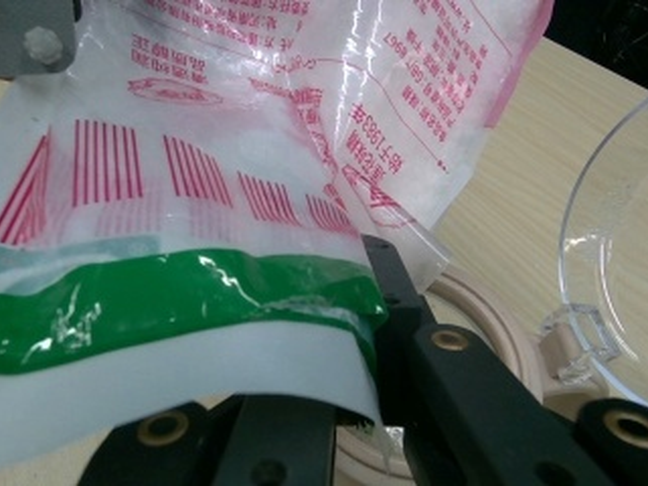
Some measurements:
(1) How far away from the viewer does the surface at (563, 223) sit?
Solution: 133 mm
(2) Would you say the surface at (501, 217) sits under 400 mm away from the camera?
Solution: Yes
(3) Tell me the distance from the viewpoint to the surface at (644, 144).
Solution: 120 mm
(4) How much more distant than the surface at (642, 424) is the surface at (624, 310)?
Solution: 198 mm
